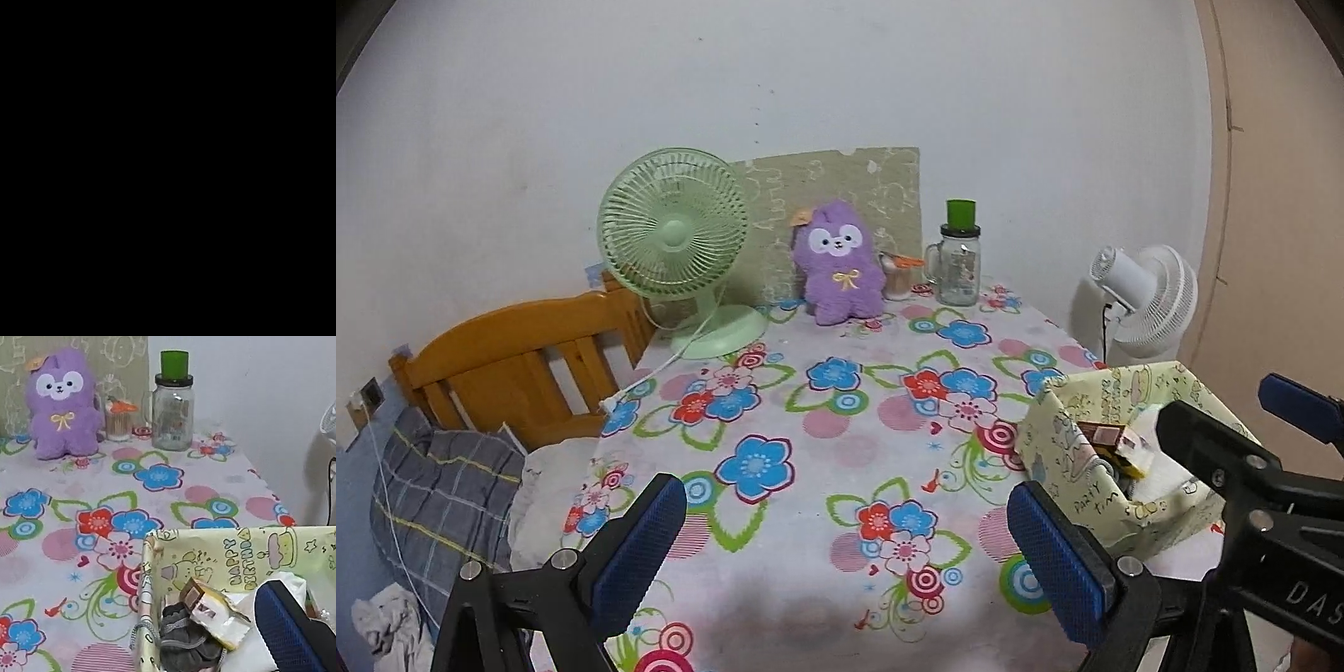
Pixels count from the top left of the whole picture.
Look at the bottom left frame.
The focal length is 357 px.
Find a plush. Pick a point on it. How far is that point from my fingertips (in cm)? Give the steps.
Where the fingertips would meet: at (128, 585), depth ~ 12.9 cm
Plush: at (64, 410), depth ~ 65.5 cm
Forward = object depth - fingertip depth = 65.5 - 12.9 = 52.6 cm
Right of the fingertips ~ -11.4 cm
Down from the fingertips ~ -18.2 cm
Total distance = sqrt(forward**2 + right**2 + down**2) = sqrt(52.6**2 + (-11.4)**2 + (-18.2)**2) = 56.8 cm
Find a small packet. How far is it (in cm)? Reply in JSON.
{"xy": [212, 609], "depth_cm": 24.3}
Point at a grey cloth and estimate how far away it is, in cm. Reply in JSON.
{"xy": [186, 641], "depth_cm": 26.7}
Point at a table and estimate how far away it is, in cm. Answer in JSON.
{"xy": [36, 554], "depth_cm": 44.3}
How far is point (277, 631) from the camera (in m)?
0.093
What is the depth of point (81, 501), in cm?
55.0
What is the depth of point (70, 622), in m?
0.349
